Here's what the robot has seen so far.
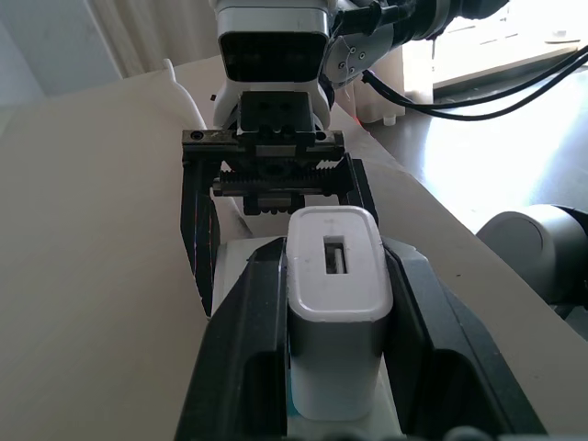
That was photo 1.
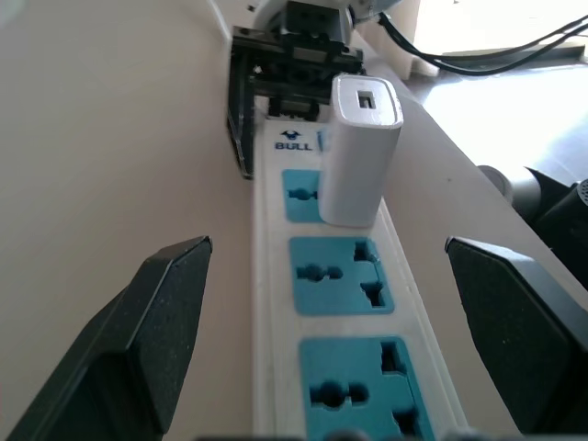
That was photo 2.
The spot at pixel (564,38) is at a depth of 30.5 cm.
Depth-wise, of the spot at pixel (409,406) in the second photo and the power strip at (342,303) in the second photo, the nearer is the spot at pixel (409,406) in the second photo.
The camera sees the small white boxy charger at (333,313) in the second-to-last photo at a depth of 7.0 cm.
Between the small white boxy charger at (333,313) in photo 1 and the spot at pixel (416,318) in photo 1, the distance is 1.5 cm.
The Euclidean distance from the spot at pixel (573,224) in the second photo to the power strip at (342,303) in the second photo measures 30.5 cm.
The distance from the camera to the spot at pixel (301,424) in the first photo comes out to 9.5 cm.
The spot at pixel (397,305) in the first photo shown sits 7.3 cm from the camera.
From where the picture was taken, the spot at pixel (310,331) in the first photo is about 7.2 cm away.
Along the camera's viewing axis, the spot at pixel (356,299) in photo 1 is 7.2 cm out.
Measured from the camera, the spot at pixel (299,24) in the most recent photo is 19.4 cm away.
